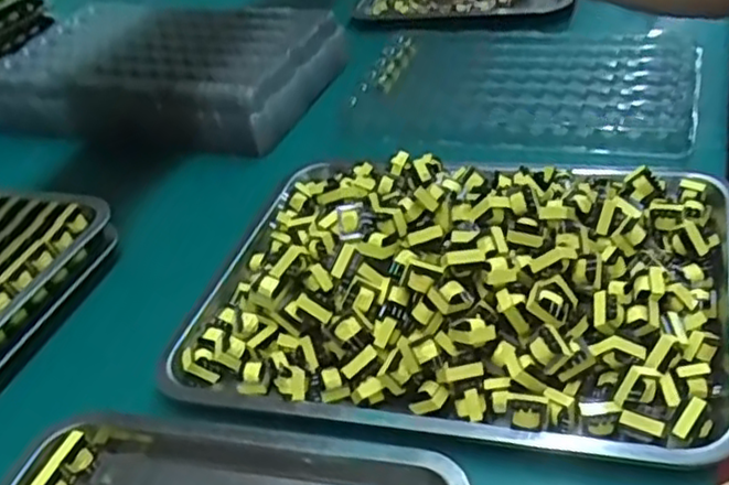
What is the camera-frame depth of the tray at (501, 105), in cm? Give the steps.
Edges: (349, 96), (698, 103)
Physical span across the view ≈ 37.5 cm
Span in the image = √((698 - 349)² + (103 - 96)²) = 349 px
Focal length ≈ 720 px
Depth = focal length · physical span / span in the image = 720 · 37.5 / 349 = 77.4 cm
